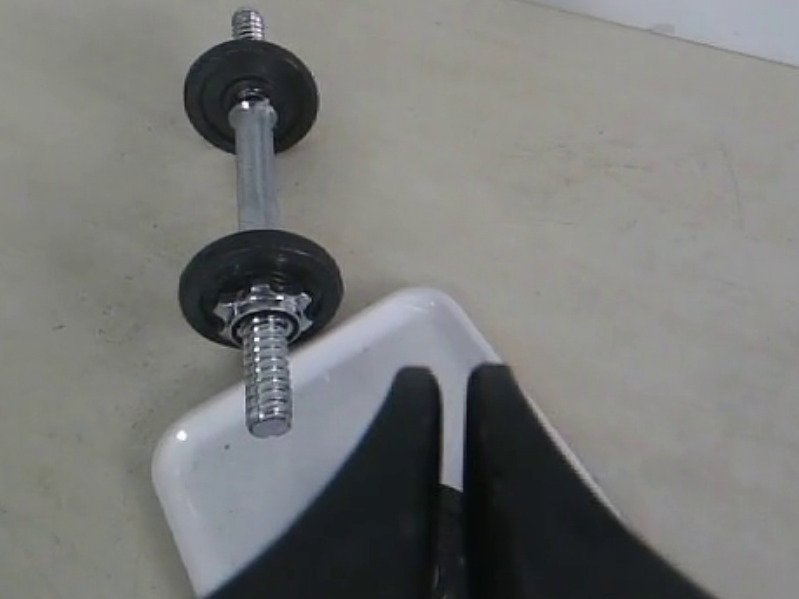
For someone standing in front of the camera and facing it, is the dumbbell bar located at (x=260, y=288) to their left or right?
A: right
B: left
A
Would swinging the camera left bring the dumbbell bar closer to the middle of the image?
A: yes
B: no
A
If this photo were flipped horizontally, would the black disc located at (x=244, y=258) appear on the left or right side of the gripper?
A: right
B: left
A
